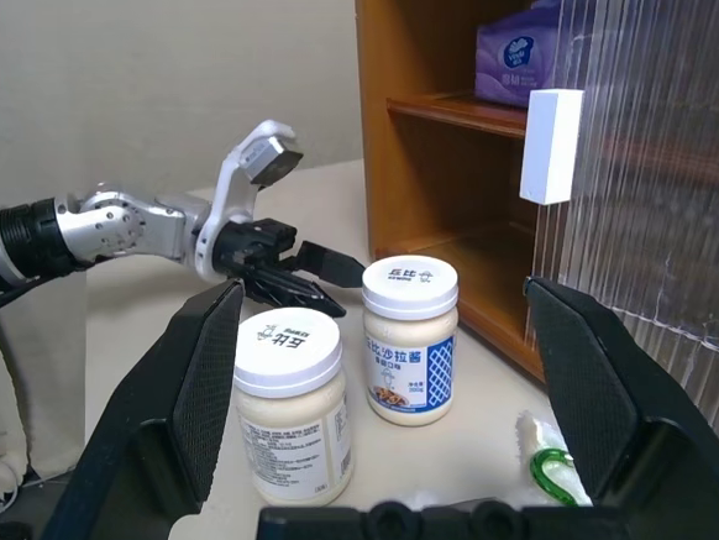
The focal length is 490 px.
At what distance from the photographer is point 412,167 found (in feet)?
1.420

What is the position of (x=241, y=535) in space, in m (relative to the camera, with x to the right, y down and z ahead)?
(-0.058, 0.130, 0.237)

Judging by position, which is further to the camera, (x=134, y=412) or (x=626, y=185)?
(x=626, y=185)

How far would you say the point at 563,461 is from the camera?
17.7 centimetres

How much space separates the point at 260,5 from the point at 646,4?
2.737ft

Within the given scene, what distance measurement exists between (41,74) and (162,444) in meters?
0.976

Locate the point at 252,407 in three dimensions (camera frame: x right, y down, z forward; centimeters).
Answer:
(-4.8, 6.2, 21.8)

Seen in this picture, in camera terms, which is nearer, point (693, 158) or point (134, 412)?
point (134, 412)

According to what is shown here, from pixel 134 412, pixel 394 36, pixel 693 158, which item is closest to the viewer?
pixel 134 412

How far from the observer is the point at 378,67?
389mm

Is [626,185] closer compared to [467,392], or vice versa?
[626,185]

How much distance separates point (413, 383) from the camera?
27.5 cm

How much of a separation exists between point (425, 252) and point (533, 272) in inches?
6.33

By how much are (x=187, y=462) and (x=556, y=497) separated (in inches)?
5.43

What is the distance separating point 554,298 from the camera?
0.097 m

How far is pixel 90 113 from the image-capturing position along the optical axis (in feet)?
2.808

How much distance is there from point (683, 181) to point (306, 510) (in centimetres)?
20.7

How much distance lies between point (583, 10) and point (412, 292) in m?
0.154

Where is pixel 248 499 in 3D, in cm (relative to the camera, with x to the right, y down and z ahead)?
(-5.8, 12.1, 25.5)

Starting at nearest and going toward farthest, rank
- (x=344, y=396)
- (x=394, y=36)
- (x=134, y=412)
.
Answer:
1. (x=134, y=412)
2. (x=344, y=396)
3. (x=394, y=36)

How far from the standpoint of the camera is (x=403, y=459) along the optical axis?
10.71 inches

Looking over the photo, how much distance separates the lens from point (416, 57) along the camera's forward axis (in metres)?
0.398

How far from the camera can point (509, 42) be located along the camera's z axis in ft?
1.071
